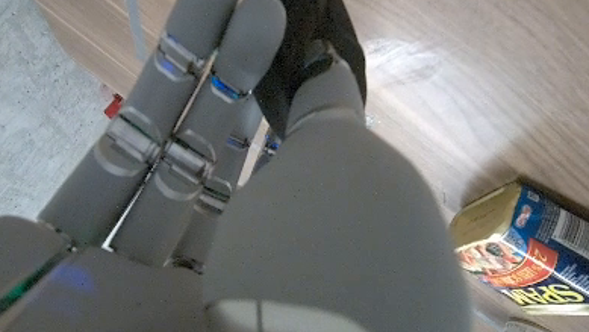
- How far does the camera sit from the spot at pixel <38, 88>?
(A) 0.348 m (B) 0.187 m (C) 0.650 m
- (C)
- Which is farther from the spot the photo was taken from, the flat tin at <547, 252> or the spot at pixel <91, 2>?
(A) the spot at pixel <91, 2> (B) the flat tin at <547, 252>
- (A)
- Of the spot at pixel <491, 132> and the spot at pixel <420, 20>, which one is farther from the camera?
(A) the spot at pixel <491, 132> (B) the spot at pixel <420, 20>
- (A)
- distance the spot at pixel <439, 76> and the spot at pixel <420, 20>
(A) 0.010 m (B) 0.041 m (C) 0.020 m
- (B)
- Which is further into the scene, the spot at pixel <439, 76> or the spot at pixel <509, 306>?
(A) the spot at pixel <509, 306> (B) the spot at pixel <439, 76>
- (A)
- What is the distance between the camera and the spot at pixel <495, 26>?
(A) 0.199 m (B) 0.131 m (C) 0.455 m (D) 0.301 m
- (A)
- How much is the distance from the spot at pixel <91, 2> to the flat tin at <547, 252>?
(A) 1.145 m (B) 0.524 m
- (B)
